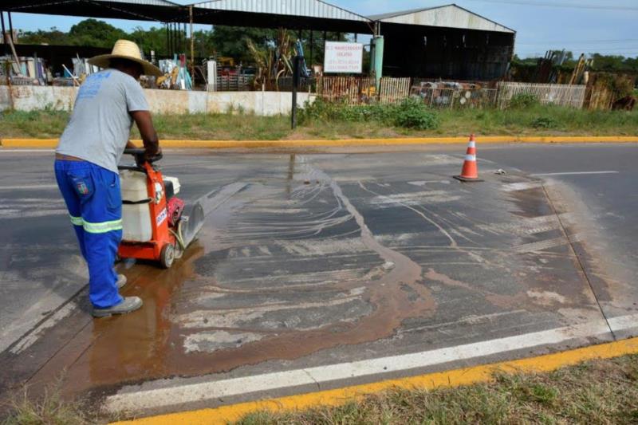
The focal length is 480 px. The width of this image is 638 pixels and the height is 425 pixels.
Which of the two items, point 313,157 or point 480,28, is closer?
point 313,157

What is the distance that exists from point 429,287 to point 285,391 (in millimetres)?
1844

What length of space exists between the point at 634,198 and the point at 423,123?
8.48 metres

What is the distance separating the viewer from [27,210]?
19.4 feet

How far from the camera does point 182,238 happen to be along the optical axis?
446 cm

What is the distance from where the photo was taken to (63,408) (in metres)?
2.42

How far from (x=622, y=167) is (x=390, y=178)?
19.3ft

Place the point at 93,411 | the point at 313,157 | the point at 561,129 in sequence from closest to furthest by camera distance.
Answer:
the point at 93,411, the point at 313,157, the point at 561,129

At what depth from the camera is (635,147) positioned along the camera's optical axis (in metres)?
14.5

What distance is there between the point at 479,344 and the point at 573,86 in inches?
883

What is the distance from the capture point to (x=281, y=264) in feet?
14.8

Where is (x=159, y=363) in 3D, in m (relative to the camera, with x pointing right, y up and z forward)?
(-0.98, -0.93, 2.94)

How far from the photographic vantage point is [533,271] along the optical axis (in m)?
4.51

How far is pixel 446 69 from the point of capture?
103ft

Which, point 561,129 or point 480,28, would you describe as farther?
point 480,28

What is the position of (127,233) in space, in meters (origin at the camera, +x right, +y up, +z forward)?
(-1.56, -0.17, 3.89)

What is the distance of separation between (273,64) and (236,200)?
14.4 metres

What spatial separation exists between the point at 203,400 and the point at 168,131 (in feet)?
37.2

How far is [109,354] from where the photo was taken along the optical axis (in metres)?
3.01

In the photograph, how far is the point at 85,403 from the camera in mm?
2531

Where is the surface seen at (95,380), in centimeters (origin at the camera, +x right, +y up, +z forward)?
(-129, -97, 274)

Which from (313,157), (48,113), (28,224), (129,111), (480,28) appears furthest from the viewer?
(480,28)

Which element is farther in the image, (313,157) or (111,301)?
(313,157)
